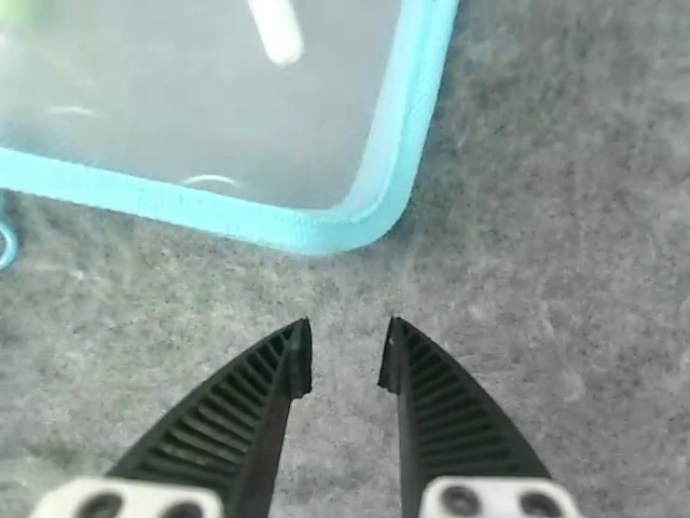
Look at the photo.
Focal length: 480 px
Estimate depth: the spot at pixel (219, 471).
~0.082 m.
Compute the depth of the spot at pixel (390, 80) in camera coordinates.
~0.149 m.
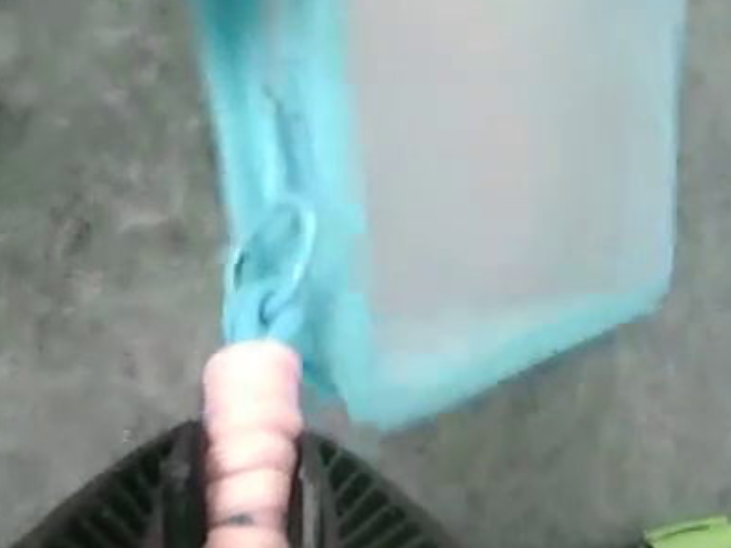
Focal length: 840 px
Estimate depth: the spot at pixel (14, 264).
~0.260 m.
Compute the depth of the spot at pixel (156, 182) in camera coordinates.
~0.275 m.
